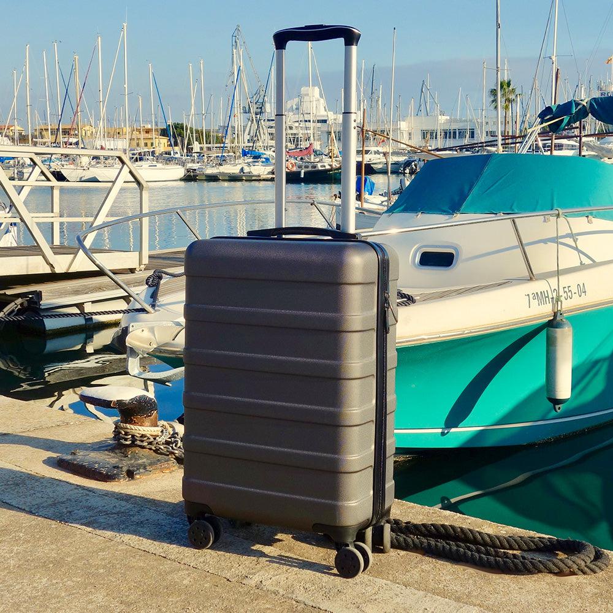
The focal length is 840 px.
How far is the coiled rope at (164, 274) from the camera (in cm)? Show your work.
Edges: (146, 286), (183, 272)
True span ≈ 30.2 cm
Apparent span = √((183 - 146)² + (286 - 272)²) = 40 px
Distance = focal length · true span / apparent span = 840 · 30.2 / 40 = 634.2 cm
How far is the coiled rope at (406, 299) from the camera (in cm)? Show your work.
Edges: (396, 300), (416, 300)
True span ≈ 13.0 cm
Apparent span = 416 - 396 = 20 px
Distance = focal length · true span / apparent span = 840 · 13.0 / 20 = 546.0 cm
